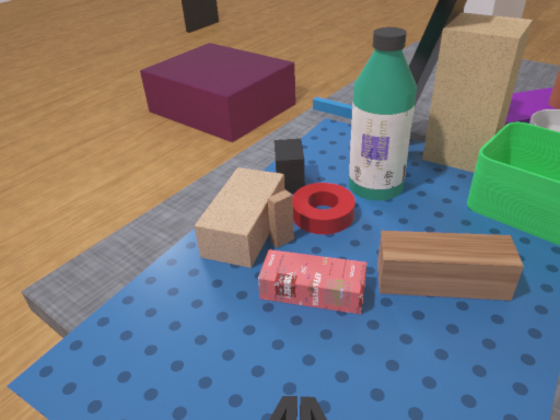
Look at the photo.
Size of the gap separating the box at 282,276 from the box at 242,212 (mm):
18 millimetres
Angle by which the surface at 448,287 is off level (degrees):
90 deg
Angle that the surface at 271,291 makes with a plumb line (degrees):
0 deg
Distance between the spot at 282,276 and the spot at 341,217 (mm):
105 millimetres
